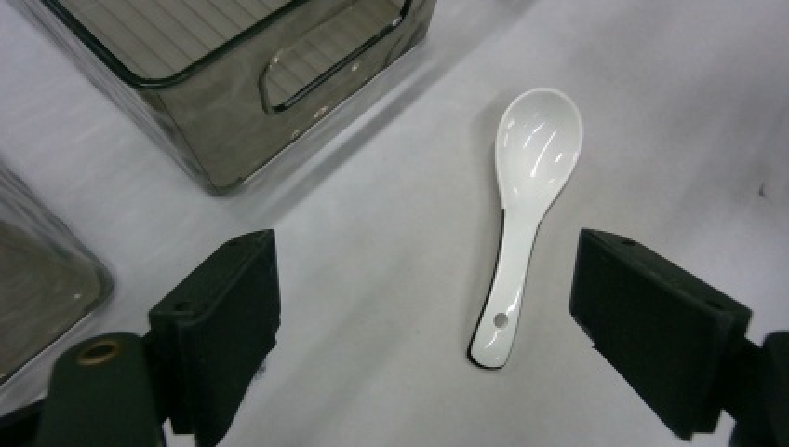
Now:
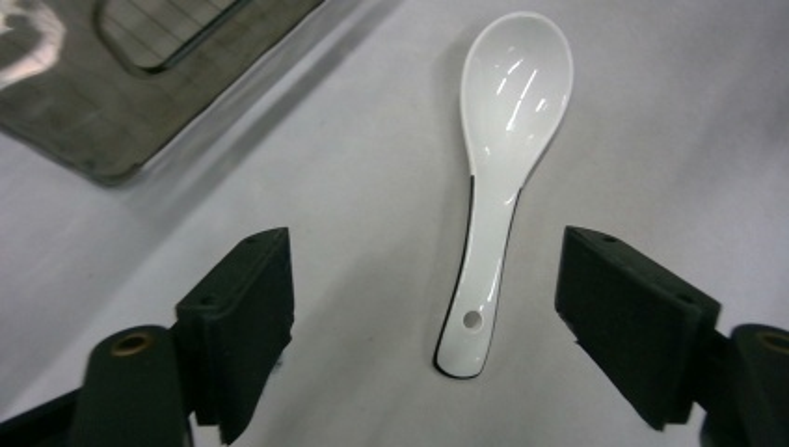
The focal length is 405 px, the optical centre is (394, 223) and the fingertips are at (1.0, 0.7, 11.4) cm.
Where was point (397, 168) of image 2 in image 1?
[443, 198]
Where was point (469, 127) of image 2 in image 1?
[501, 171]
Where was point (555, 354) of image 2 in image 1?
[565, 355]
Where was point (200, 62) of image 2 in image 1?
[303, 104]
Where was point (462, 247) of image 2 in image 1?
[494, 264]
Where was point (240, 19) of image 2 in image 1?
[339, 73]
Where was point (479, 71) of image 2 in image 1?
[510, 129]
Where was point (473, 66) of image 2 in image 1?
[506, 124]
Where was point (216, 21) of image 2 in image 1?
[326, 74]
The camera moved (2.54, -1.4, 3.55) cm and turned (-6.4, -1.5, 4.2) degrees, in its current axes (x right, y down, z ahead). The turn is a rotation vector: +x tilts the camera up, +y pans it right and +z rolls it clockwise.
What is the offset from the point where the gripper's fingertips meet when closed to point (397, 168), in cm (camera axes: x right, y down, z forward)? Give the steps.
Same point in image 1: (443, 198)
Lens distortion: small
With the camera's turn undone = (443, 198) rotated by (6.4, 1.5, -4.2) degrees = (451, 148)
Shift in x = 451 - 397 = 54 px
Pixels from centre = 451 - 394 = 57 px
Depth = (focal length · move right - pixels from centre · move ahead) / shift = (405 · 2.54 - 57 · 3.55) / 54 = (1028.7 - 202.35) / 54 = 826.35 / 54 = 15.3 cm
Right of the camera = (x - centre x) · depth / focal length = (397 - 394) · 15.3 / 405 = 0.1 cm
Down from the camera = (y - centre y) · depth / focal length = (168 - 223) · 15.3 / 405 = -2.1 cm
Offset = (right, down, depth) - fingertips = (0.1, -2.1, 15.3) - (1.0, 0.7, 11.4) = (-0.9, -2.8, 3.9) cm
If I closed now, would that point be between the fingertips? no
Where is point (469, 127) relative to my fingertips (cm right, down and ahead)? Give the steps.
Same point in image 1: (501, 171)
Lens distortion: small
With the camera's turn undone = (501, 171) rotated by (6.4, 1.5, -4.2) degrees = (509, 115)
Shift in x = 509 - 469 = 40 px
Pixels from centre = 509 - 394 = 115 px
Depth = (focal length · move right - pixels from centre · move ahead) / shift = (405 · 2.54 - 115 · 3.55) / 40 = (1028.7 - 408.25) / 40 = 620.45 / 40 = 15.5 cm
Right of the camera = (x - centre x) · depth / focal length = (469 - 394) · 15.5 / 405 = 2.9 cm
Down from the camera = (y - centre y) · depth / focal length = (127 - 223) · 15.5 / 405 = -3.7 cm
Offset = (right, down, depth) - fingertips = (2.9, -3.7, 15.5) - (1.0, 0.7, 11.4) = (1.9, -4.4, 4.1) cm
If I closed now, would that point be between the fingertips? no
